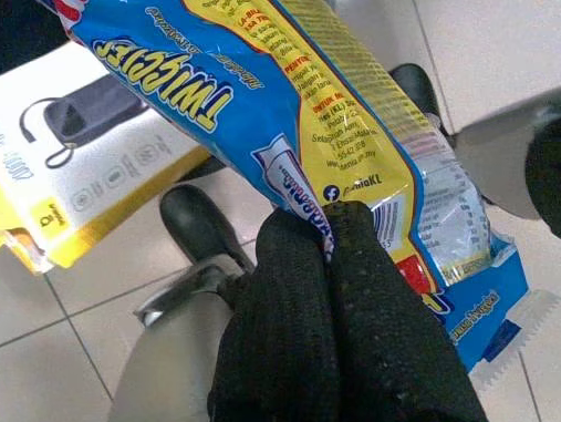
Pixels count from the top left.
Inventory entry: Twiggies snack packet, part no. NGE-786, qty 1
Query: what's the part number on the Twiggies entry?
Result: The part number is NGE-786.
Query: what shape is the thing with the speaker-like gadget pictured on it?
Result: It's a rectangular box.
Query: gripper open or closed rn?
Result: Closed on the packet
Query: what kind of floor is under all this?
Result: The floor is covered in pale tiles with dark grout lines.
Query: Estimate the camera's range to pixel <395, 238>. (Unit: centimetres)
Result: 11.5 centimeters.
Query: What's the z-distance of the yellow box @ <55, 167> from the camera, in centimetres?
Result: 25.6 centimeters.
